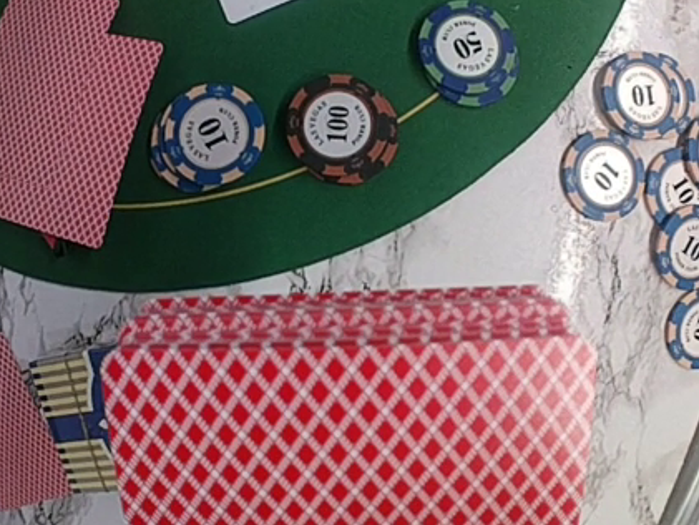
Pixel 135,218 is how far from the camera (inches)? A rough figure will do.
Looks like 9 in.

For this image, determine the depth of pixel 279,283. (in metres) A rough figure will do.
Around 0.23 m.

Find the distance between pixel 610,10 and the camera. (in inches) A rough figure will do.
Around 8 in.

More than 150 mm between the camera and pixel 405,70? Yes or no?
yes

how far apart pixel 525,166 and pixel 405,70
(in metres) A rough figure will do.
Roughly 0.06 m in a straight line.

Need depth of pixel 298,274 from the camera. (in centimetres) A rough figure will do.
Approximately 23 cm.

